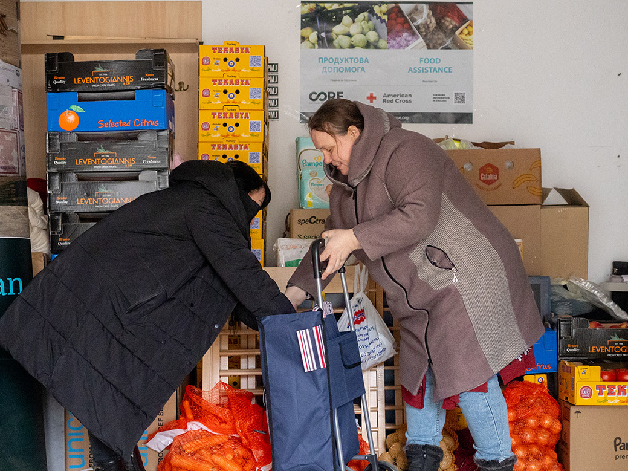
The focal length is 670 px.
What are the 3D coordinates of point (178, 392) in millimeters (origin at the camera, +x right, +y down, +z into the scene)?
(-633, 735, 3091)

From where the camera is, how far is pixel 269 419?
7.48 ft

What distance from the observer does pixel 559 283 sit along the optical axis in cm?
336

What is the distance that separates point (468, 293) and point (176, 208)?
1.06 meters

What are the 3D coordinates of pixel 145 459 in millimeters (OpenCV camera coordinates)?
(-740, 982, 2891)

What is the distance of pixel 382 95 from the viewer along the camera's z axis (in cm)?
389

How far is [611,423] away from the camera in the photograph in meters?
2.73

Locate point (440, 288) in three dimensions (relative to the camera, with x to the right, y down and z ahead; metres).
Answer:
(0.44, 0.19, 2.32)

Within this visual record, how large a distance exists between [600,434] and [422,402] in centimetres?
79

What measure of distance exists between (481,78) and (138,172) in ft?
6.72

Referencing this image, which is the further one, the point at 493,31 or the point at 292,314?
the point at 493,31

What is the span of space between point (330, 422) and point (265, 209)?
1.61 metres

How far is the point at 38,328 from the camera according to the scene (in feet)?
7.29

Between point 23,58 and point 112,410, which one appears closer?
point 112,410

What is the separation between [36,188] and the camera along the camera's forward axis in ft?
11.8

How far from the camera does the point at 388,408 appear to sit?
3.01 meters

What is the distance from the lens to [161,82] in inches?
127

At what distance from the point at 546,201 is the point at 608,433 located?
148cm

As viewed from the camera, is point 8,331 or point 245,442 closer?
point 8,331

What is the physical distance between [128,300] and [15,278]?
686mm

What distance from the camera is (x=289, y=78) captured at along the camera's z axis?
3.89m

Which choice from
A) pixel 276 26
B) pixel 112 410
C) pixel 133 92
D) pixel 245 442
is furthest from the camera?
pixel 276 26

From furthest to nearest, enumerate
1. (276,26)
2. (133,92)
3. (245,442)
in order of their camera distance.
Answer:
(276,26) > (133,92) > (245,442)
